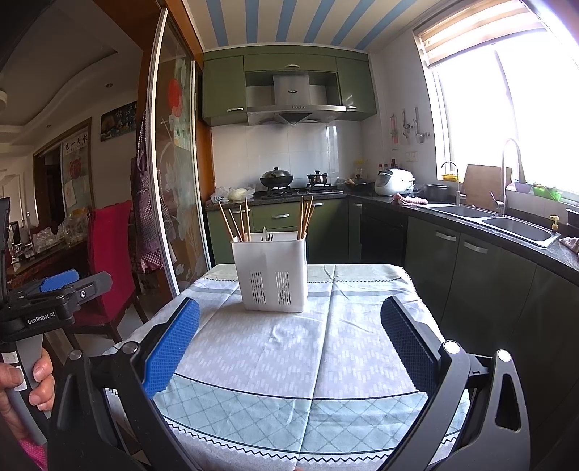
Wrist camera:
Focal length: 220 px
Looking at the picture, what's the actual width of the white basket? 14.0 centimeters
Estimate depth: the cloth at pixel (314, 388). 26.0 centimeters
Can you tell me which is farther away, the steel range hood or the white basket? the steel range hood
